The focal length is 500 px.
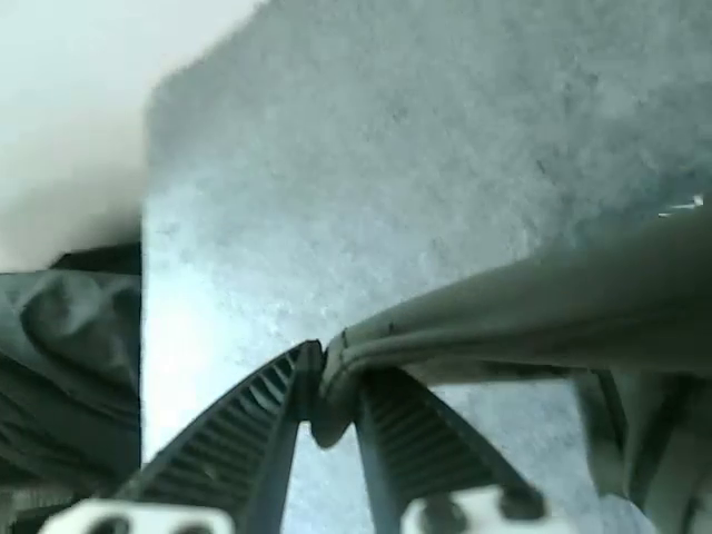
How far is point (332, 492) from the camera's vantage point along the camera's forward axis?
0.310 meters

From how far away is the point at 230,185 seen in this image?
44.1 centimetres

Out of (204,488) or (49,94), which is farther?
(49,94)

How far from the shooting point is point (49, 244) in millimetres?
775

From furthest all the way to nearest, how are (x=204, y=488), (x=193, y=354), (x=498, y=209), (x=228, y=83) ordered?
(x=228, y=83)
(x=193, y=354)
(x=498, y=209)
(x=204, y=488)

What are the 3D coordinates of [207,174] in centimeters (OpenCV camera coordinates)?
(-13.7, -8.8, 47.0)

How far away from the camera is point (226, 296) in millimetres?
415

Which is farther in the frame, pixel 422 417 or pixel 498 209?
pixel 498 209

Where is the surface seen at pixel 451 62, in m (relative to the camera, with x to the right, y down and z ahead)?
(0.059, -0.126, 0.308)

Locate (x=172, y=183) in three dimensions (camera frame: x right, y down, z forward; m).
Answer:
(-0.184, -0.087, 0.511)

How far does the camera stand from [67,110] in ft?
1.902

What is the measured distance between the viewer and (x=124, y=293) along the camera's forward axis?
0.532 m

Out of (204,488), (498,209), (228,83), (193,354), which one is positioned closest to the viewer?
(204,488)

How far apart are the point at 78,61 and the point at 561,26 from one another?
0.483 metres

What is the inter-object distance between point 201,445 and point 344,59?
0.339m

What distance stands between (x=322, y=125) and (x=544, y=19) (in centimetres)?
16.7

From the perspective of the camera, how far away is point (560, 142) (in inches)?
9.99

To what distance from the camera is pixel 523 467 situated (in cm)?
23.9

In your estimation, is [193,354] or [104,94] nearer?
[193,354]

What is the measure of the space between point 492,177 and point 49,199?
64.5 centimetres

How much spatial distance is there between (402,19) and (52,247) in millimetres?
679

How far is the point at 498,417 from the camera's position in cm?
25.0

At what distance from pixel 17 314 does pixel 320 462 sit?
1.175 ft
